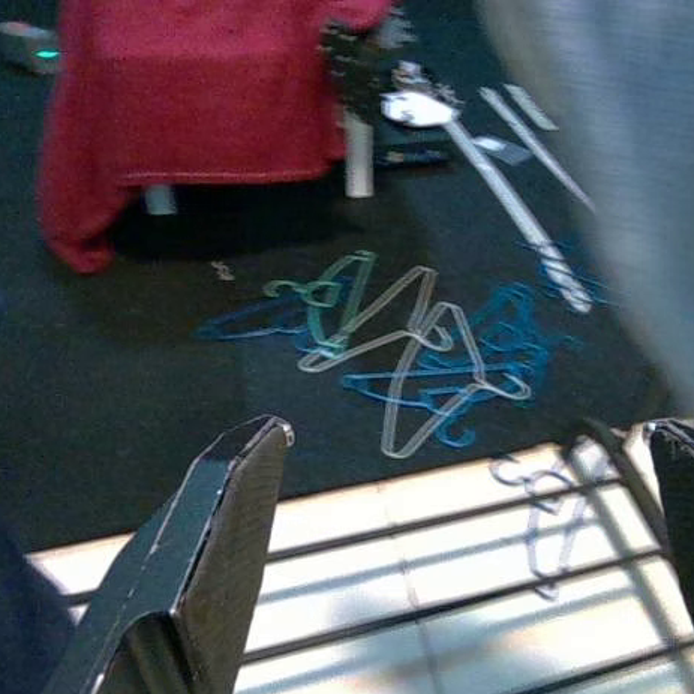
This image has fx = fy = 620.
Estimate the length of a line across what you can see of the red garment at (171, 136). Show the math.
Physical size ≈ 53.9 cm
Opposite edges: (45, 136), (341, 136)
Size in pixels = 341 − 45 = 296 px
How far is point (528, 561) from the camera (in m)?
0.856
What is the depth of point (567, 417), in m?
1.042
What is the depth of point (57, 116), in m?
1.095
